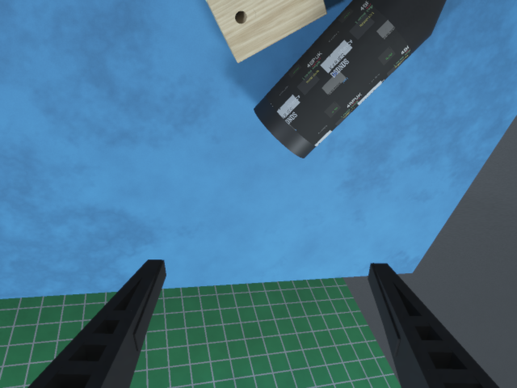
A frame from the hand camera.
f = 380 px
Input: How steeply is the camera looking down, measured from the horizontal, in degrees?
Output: 49 degrees
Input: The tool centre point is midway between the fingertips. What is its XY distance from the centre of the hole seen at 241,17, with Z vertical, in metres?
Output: 0.044 m
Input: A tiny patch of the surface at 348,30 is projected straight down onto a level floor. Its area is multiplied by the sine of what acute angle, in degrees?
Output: 25 degrees
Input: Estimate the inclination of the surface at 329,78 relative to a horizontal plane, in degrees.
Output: 36 degrees
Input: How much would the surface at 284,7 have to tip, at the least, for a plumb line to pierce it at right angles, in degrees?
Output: 0 degrees
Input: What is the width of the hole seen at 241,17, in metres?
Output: 0.009 m
